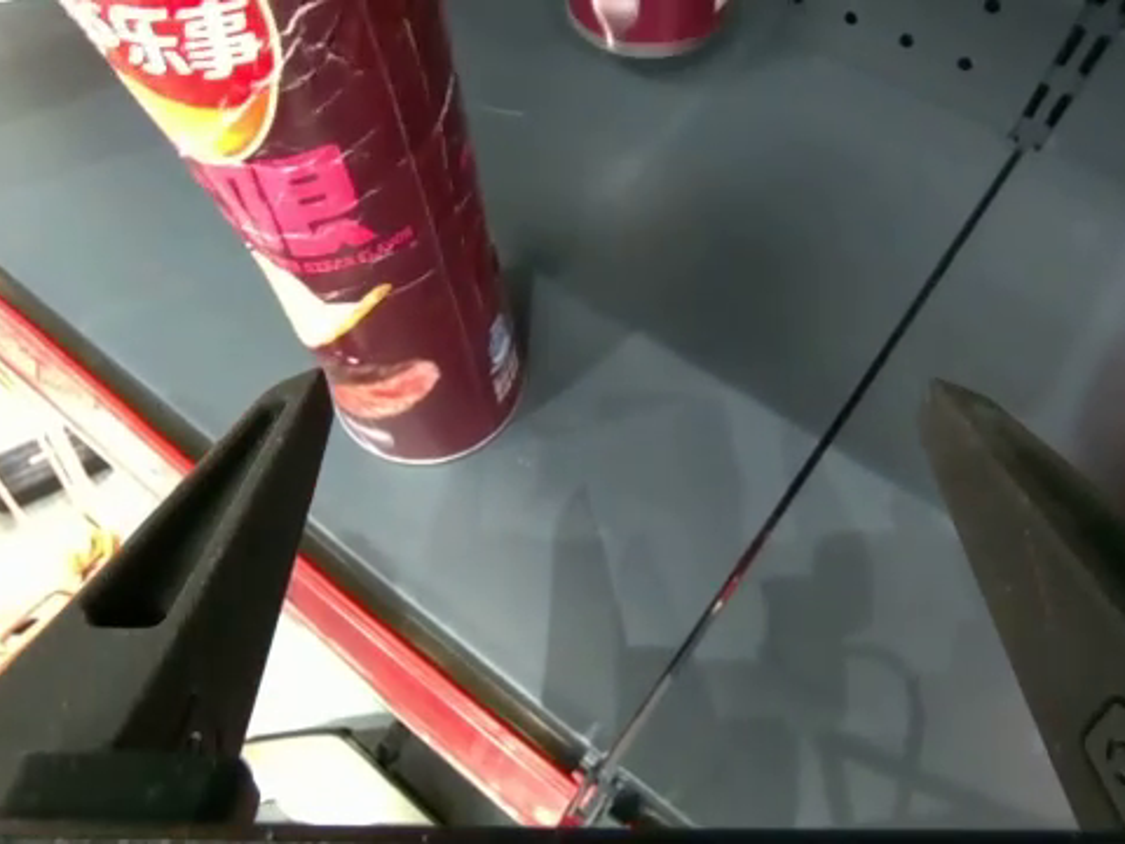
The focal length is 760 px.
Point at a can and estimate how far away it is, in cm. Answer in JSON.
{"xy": [294, 92], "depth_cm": 12.7}
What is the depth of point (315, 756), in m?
0.862
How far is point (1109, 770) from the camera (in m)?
0.078
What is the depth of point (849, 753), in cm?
22.7
